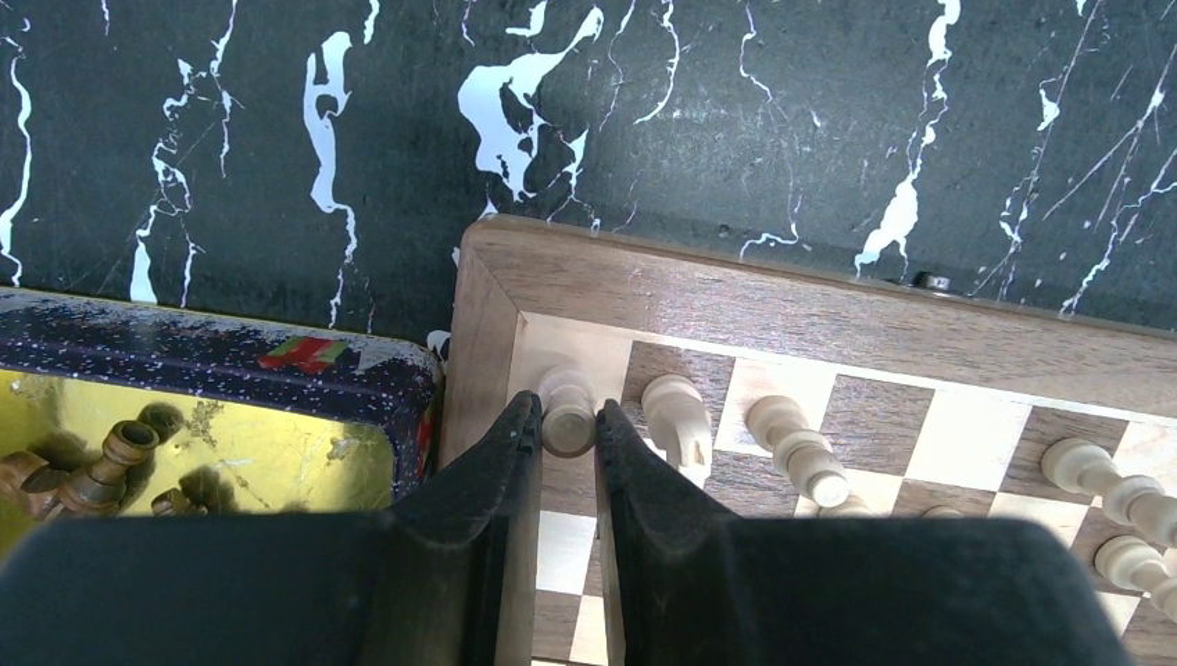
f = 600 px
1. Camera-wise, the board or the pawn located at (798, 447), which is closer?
pawn
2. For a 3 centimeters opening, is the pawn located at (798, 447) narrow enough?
Yep
